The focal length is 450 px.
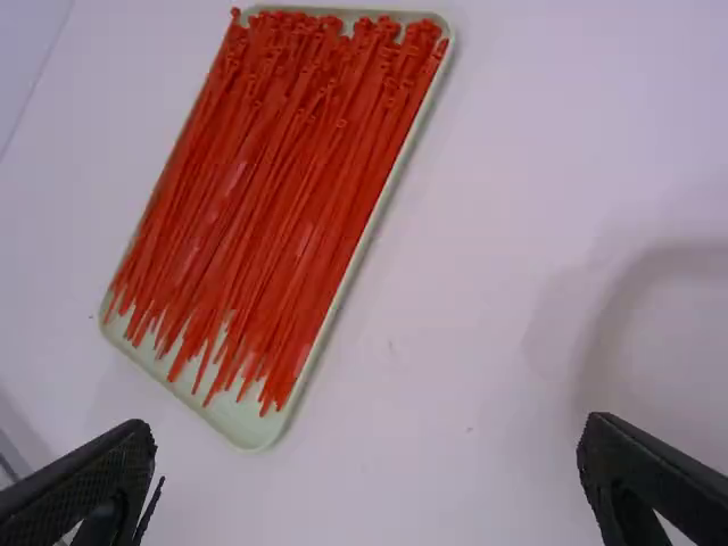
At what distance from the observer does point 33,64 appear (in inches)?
26.58

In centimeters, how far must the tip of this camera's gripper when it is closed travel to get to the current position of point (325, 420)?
24.2

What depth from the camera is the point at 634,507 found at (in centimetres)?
8.1

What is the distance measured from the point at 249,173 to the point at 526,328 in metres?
0.277

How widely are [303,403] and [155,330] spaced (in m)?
0.187

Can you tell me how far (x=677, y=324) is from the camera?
240 mm

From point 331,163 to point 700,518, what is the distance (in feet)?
1.117

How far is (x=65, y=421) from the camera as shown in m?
0.461

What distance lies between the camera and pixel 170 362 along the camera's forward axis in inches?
16.10

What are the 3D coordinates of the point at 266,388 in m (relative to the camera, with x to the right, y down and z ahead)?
(-0.077, 0.085, 0.346)

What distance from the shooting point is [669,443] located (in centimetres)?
23.0

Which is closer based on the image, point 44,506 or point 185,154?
point 44,506

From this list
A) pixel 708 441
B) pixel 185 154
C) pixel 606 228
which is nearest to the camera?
pixel 708 441

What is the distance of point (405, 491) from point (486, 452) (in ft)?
0.196

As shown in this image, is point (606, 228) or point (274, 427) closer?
point (606, 228)

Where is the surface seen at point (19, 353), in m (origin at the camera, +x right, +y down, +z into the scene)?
(-0.414, 0.090, 0.529)

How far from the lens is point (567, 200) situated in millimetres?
284

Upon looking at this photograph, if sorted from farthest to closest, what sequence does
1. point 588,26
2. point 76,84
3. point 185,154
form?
1. point 76,84
2. point 185,154
3. point 588,26

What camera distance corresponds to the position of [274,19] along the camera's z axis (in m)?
0.445

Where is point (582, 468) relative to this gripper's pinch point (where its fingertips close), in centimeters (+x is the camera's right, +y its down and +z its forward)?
(4.6, 0.6, 0.1)

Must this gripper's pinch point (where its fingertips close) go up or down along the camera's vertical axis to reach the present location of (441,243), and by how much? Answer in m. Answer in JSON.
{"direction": "up", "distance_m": 0.059}

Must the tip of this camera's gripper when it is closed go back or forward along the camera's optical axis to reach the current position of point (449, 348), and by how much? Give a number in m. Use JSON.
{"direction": "forward", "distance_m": 0.201}

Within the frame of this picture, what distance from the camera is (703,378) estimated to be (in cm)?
22.9

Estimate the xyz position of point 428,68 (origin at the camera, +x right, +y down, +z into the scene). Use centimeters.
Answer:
(4.8, -16.2, 34.3)

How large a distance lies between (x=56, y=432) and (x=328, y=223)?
1.231 ft

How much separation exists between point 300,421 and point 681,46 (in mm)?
357

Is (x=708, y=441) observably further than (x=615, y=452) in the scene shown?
Yes
